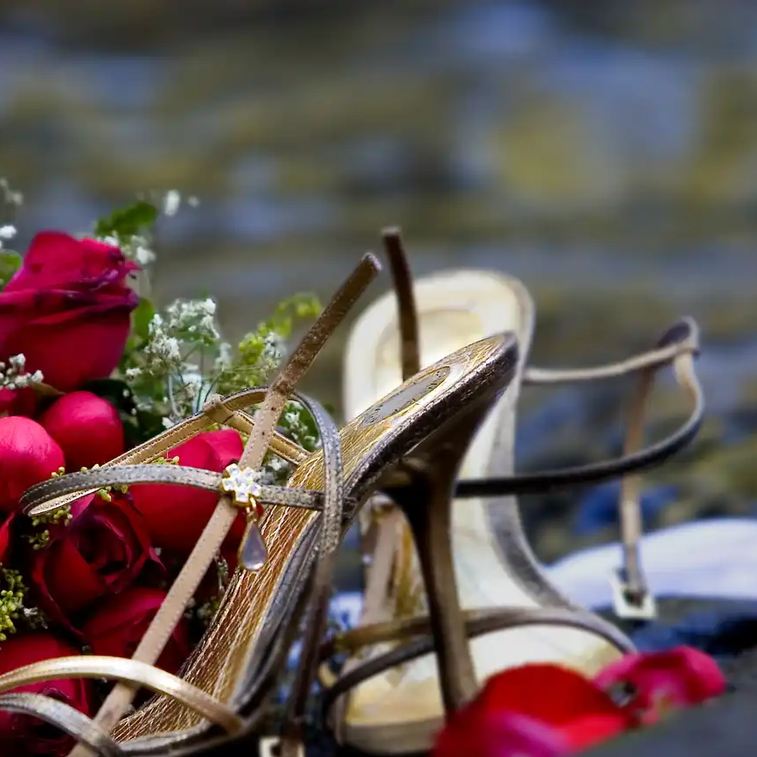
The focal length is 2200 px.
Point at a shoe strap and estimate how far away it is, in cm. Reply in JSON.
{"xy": [228, 505], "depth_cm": 56.7}
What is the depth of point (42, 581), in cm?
57.4
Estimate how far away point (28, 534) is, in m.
0.58
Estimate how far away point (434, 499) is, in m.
0.64
